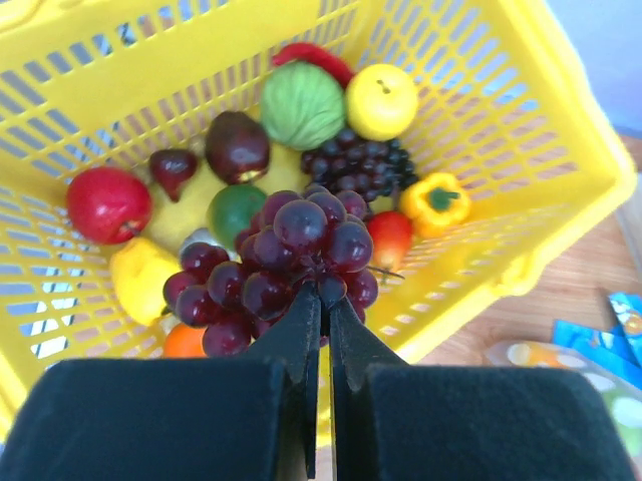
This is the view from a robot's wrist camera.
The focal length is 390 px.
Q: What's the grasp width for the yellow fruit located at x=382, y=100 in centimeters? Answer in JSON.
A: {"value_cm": 7.7}
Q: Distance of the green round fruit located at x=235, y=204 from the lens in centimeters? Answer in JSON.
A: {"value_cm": 40.9}
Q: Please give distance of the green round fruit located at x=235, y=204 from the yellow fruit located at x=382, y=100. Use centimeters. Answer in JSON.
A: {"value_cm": 19.0}
